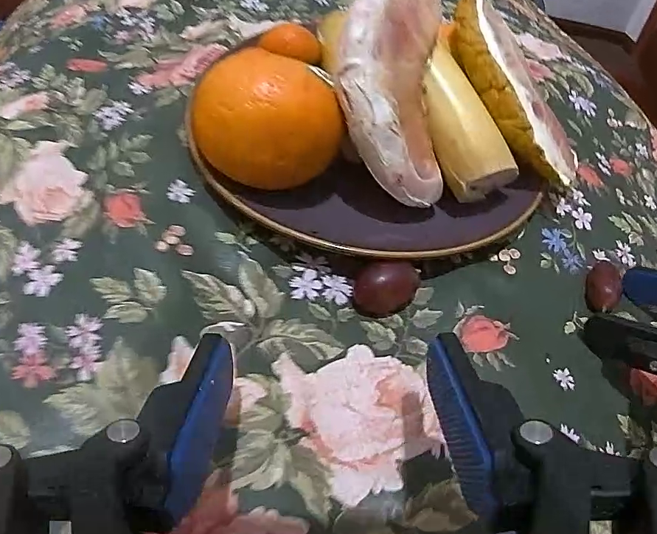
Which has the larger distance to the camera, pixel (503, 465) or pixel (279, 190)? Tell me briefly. pixel (279, 190)
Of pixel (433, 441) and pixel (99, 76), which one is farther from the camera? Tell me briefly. pixel (99, 76)
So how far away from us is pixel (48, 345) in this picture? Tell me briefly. The depth is 14.1 cm.
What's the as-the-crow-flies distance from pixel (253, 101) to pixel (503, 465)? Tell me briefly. Straight line: 14.5 cm.
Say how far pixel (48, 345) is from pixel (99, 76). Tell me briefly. They're about 18.2 cm apart.
